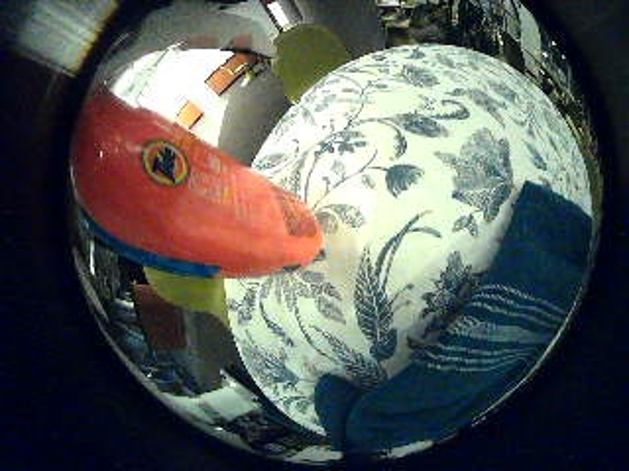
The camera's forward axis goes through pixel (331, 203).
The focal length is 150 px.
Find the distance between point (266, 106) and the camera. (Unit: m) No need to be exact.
1.65 m.
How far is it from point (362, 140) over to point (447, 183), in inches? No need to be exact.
4 in.
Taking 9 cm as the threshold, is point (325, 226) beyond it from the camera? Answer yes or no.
Yes.
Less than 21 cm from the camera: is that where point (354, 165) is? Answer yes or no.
Yes.
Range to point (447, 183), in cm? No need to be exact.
12 cm.
